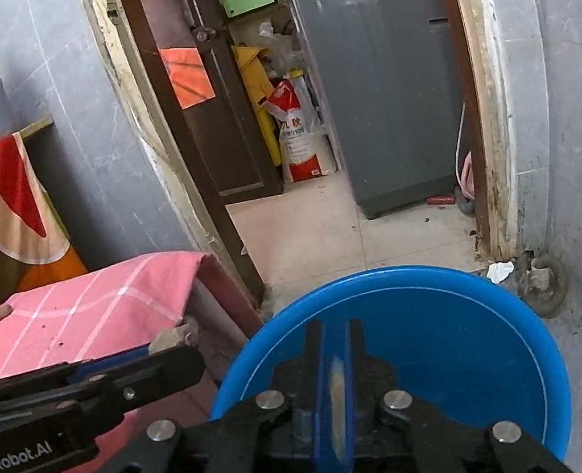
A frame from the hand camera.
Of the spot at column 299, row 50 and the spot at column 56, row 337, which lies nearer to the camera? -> The spot at column 56, row 337.
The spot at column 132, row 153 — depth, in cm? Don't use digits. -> Seventy centimetres.
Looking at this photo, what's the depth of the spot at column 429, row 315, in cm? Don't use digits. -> Thirty centimetres.
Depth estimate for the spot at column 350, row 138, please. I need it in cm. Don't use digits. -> One hundred one centimetres.
